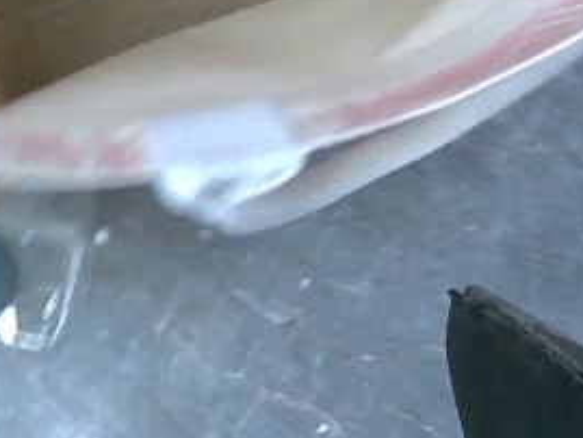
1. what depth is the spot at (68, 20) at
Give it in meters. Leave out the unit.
0.430
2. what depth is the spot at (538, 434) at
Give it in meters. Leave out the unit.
0.111
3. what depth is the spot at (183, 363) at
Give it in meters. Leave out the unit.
0.447
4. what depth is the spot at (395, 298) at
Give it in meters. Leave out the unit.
0.468
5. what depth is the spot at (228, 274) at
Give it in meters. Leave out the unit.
0.450
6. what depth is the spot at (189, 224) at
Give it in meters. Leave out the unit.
0.445
